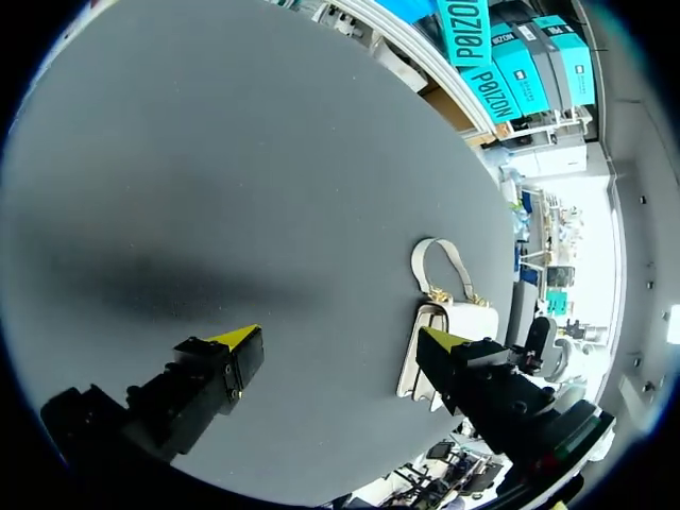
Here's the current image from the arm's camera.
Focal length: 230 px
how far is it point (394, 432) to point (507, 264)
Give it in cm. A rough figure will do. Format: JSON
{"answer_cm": 59}
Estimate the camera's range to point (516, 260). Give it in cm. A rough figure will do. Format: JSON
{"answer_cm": 340}
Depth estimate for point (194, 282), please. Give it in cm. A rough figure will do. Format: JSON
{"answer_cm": 13}
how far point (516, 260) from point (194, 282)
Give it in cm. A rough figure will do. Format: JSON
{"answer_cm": 484}
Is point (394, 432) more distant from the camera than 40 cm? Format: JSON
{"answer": false}
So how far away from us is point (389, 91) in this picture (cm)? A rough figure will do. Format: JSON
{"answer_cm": 26}
